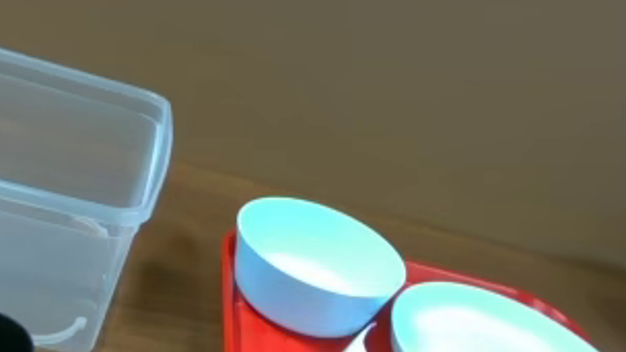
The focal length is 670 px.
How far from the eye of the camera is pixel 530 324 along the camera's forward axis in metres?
0.534

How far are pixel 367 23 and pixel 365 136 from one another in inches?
4.04

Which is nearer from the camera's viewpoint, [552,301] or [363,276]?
[363,276]

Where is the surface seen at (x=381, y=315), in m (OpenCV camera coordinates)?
(0.048, 0.100, 0.479)

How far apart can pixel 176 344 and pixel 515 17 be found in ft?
1.353

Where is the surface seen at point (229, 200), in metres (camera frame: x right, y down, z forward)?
(-0.073, 0.022, 0.577)

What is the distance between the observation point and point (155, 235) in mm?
480

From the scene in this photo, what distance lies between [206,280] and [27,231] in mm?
177

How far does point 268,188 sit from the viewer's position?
0.629 m

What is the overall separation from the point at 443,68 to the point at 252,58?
169 millimetres

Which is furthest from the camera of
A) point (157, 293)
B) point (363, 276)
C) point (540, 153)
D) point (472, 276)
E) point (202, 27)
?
point (540, 153)

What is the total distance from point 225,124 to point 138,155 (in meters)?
0.165

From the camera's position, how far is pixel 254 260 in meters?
0.414

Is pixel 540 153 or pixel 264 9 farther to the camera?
pixel 540 153

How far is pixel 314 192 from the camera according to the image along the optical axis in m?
0.652

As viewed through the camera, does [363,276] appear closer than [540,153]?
Yes

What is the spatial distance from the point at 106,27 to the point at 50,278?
0.988 feet

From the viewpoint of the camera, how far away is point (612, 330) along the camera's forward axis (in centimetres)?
62.0

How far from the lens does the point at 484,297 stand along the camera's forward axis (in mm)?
540

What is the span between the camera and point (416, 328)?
48.1 cm

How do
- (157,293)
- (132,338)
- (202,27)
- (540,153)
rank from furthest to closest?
(540,153) > (202,27) > (157,293) > (132,338)

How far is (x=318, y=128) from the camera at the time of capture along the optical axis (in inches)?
24.63

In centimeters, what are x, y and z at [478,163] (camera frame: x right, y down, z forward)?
(15.5, -1.0, 66.8)
